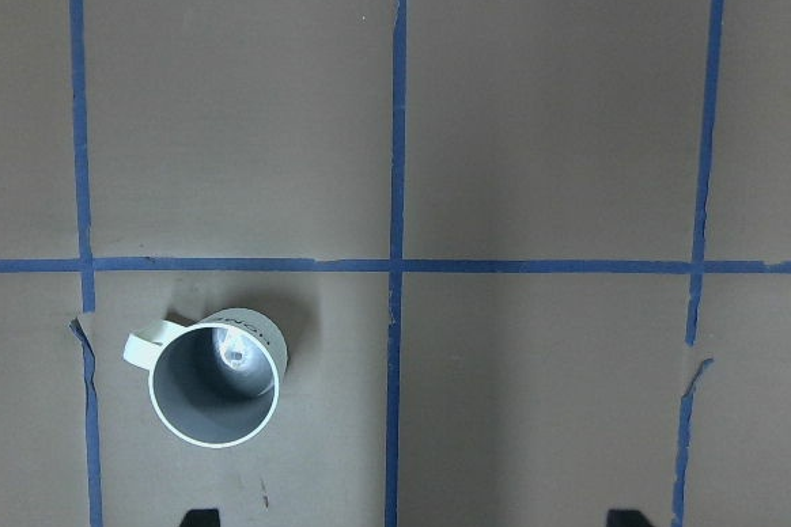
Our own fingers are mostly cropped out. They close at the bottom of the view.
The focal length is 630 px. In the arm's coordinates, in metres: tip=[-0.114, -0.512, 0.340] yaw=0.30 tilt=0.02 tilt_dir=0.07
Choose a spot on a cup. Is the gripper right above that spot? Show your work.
Cup: at (215, 370)
Spot straight below the gripper: (366, 322)
Error right in the picture ≈ -0.121 m
Error up in the picture ≈ -0.037 m
Picture right, in the arm's axes = (cos(yaw), sin(yaw)) = (cos(0.30), sin(0.30)) = (0.955, 0.296)
Picture up, in the arm's axes = (-sin(yaw), cos(yaw)) = (-0.296, 0.955)
Move = error right × picture right + error up × picture up = -0.121 × (0.955, 0.296) + (-0.037) × (-0.296, 0.955) = (-0.105, -0.071) m
New position = tip + move = (-0.114, -0.512) + (-0.105, -0.071) = (-0.219, -0.583) m
Length of the move = √((-0.105)² + (-0.071)²) = 0.127 m
Lined up (within 0.02 m)? 0.127 ≥ 0.02, so no
